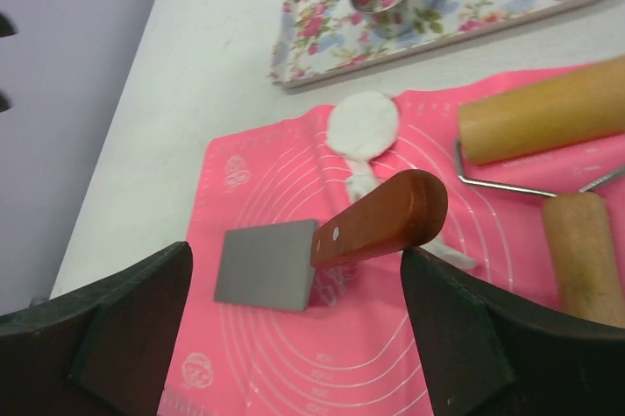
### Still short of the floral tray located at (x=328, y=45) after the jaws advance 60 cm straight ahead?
No.

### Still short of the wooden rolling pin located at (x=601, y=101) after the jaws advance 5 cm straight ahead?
Yes.

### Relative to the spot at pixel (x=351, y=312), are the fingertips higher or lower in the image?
Higher.

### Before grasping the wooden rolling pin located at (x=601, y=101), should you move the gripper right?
Yes.

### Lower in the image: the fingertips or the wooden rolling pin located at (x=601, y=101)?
The fingertips.

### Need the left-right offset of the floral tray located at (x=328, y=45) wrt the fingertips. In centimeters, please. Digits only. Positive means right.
+2.9

